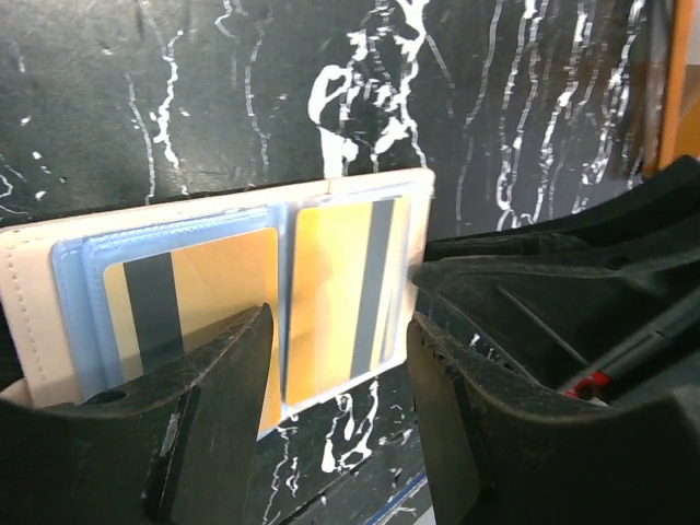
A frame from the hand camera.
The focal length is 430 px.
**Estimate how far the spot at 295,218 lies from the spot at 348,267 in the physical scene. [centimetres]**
approx. 3.5cm

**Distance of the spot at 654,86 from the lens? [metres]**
approx. 0.374m

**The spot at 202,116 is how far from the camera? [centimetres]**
approx. 12.1cm

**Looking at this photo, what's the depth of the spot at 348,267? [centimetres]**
approx. 17.4cm

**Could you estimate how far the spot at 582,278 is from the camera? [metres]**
approx. 0.162m

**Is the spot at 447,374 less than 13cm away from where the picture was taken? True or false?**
true

